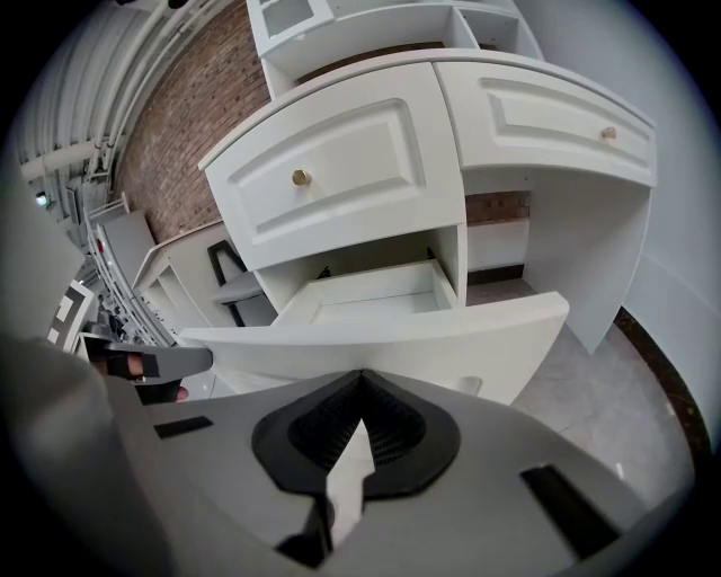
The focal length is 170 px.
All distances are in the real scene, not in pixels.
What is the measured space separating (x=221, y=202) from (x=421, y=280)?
0.428 metres

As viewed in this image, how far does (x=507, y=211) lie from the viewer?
68.0 cm

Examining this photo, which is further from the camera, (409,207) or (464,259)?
(464,259)

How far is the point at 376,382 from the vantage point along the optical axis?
88 mm

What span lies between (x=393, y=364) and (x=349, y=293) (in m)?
0.322

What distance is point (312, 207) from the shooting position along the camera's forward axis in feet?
0.743

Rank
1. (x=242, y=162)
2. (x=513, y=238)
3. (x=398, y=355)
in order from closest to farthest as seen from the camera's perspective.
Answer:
(x=398, y=355) → (x=242, y=162) → (x=513, y=238)

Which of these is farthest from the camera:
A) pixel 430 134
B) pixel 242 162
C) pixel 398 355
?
pixel 242 162

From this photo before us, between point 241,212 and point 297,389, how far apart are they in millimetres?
298

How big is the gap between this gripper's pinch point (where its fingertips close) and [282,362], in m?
0.058

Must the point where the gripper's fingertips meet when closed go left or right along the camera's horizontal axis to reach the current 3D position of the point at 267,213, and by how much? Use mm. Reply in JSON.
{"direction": "left", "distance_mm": 142}

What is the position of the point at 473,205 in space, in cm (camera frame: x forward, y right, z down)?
(71.8, 55.8, -40.4)

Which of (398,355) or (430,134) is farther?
(430,134)

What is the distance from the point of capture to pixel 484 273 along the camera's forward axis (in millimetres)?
849

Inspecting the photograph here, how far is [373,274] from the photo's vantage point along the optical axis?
38.3 centimetres

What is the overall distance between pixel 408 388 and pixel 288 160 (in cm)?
28.2

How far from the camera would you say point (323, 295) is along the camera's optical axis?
1.437ft

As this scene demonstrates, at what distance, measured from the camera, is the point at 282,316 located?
0.343 metres

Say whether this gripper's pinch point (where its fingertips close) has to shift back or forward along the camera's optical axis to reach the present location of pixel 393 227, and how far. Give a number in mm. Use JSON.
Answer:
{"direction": "forward", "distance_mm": 113}

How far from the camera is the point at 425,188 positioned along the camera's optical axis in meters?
0.188

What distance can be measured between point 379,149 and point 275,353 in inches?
9.51

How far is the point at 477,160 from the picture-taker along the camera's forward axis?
0.158 m

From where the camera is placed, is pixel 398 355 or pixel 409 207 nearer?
pixel 398 355

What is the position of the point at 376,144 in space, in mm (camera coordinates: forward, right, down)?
(171, 18, -171)

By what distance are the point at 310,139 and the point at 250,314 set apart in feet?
3.138

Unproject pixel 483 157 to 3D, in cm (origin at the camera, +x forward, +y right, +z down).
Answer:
(15.3, 15.0, -16.0)

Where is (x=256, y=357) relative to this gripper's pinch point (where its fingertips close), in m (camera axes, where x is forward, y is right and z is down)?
(0.019, -0.083, 0.008)
